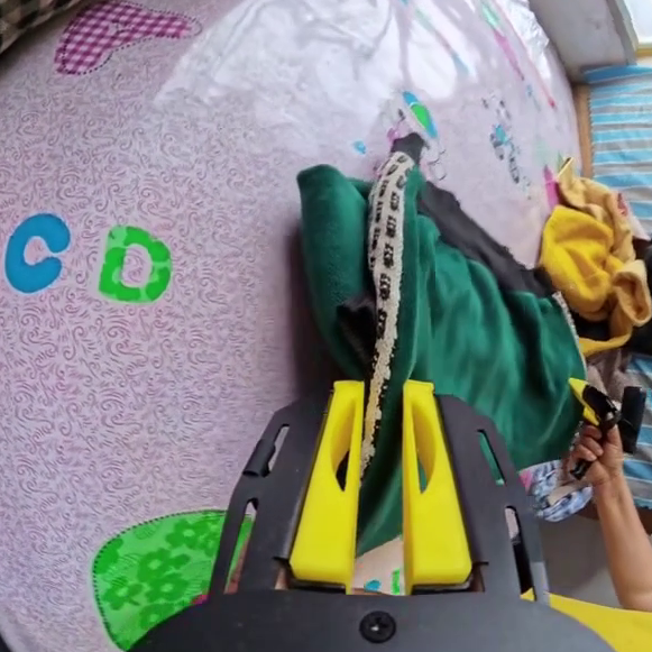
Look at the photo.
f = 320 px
[request] What depth would a depth sensor at the camera report for point column 331, row 175?
[A] 21 cm [B] 32 cm
[reply] A
[request] From where the camera is, is point column 510, row 230 the more distant one compared to point column 562, row 506?
[A] No [B] Yes
[reply] A
[request] Farther one, point column 130, row 605 or point column 318, row 117?
[A] point column 130, row 605 [B] point column 318, row 117
[reply] B
[request] Can you tell how far point column 214, row 402 is from the camera?
[A] 34 cm [B] 21 cm
[reply] B
[request] Estimate the real-world distance between point column 119, row 548 and point column 562, row 506.
[A] 72 cm [B] 114 cm
[reply] B
[request] need distance point column 318, row 117 to point column 130, row 605
[A] 41 cm [B] 21 cm
[reply] A
